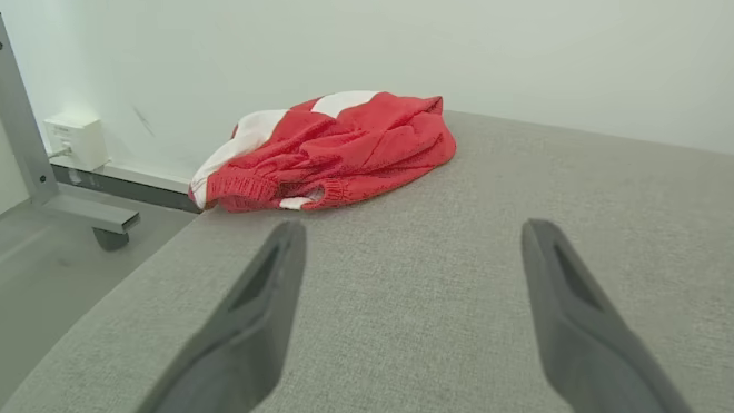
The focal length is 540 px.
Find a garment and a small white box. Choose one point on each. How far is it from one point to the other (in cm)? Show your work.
Garment: pixel (314, 156), depth ≈ 39.2 cm
Small white box: pixel (72, 130), depth ≈ 95.2 cm
Offset across the image ≈ 53.9 cm
Depth offset = 95.2 - 39.2 = 56.0 cm
Total distance = √(offset across the image² + depth offset²) = √(53.9² + 56.0²) = 77.7 cm
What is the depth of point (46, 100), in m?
0.946
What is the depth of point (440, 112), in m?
0.539
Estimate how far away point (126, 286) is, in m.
0.358
